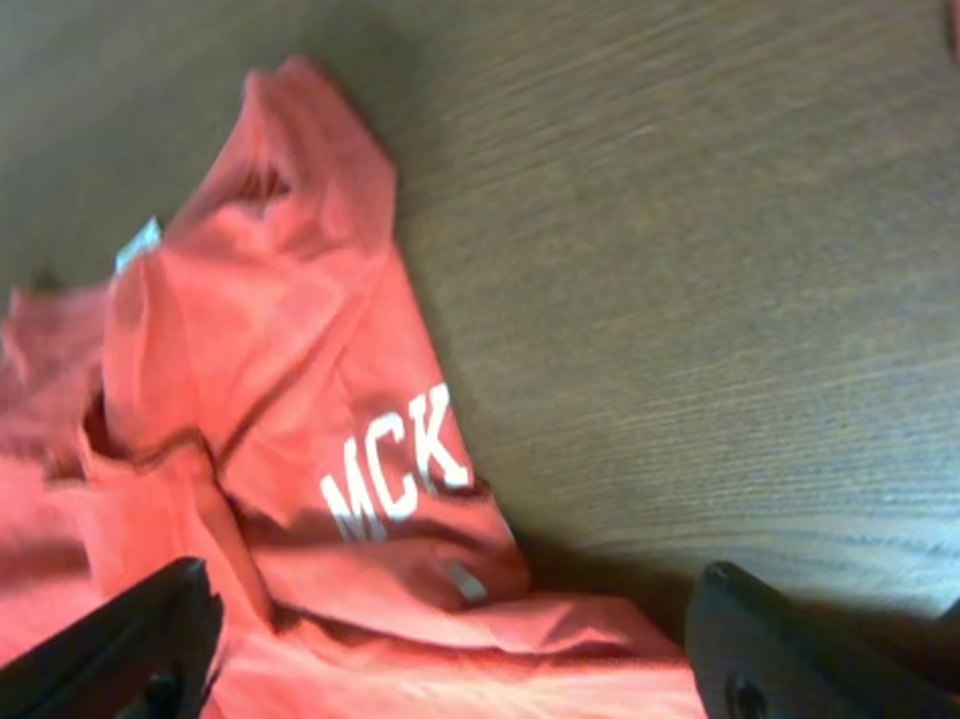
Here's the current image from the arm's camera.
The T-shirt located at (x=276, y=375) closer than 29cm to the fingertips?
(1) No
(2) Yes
2
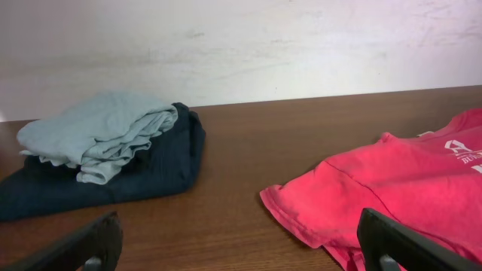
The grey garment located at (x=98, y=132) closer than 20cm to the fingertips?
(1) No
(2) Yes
1
